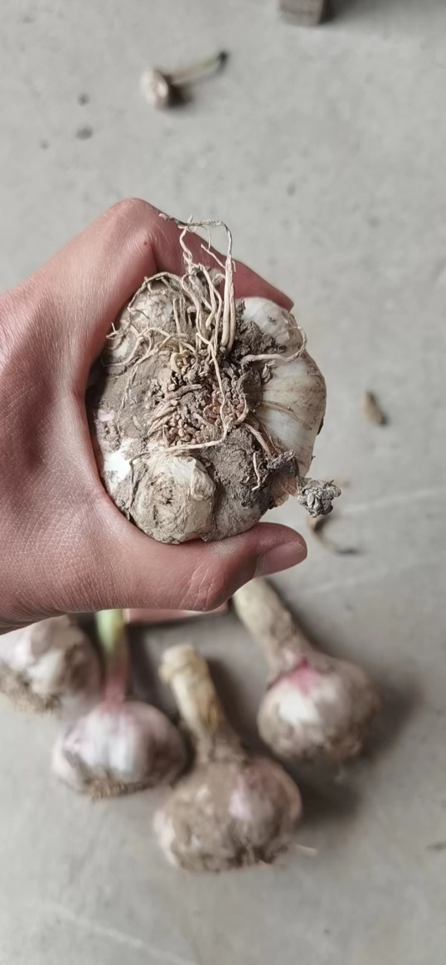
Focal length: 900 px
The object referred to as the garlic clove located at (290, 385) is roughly 5 centimeters long.
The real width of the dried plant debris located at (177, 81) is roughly 2 centimeters.
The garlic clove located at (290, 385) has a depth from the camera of 24 centimeters.
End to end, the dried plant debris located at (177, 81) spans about 4 centimeters.
